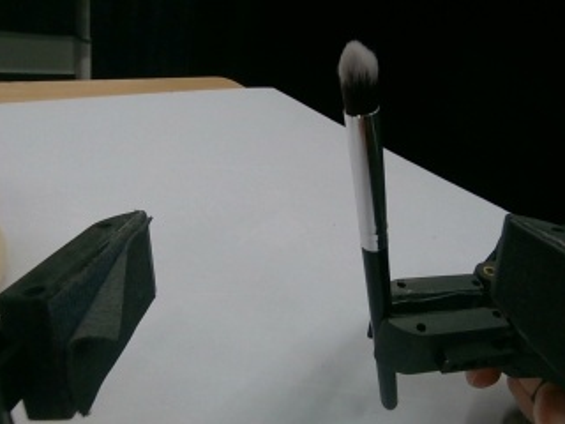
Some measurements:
Tell me if the spot at pixel <509, 324> is farther away than the spot at pixel <205, 121>.
[1] No
[2] Yes
Answer: [1]
Give the 3D distance separating the spot at pixel <39, 253> and the spot at pixel <120, 235>.
[1] 1.9 cm
[2] 8.1 cm
[3] 4.0 cm
[4] 16.6 cm
Answer: [4]
nearer the camera? the spot at pixel <488, 235> or the spot at pixel <39, 253>
[1] the spot at pixel <488, 235>
[2] the spot at pixel <39, 253>
Answer: [2]
How far away does the spot at pixel <368, 278> sit from the point where this was shot?
[1] 4.6 cm
[2] 7.1 cm
[3] 17.0 cm
[4] 11.0 cm
Answer: [4]
Estimate how far from the lens the spot at pixel <120, 235> is.
[1] 4.0 cm
[2] 15.7 cm
[3] 7.9 cm
[4] 2.0 cm
Answer: [3]
What distance is the spot at pixel <228, 96> from the camera at?
[1] 11.3 cm
[2] 52.5 cm
[3] 31.4 cm
[4] 18.8 cm
Answer: [2]
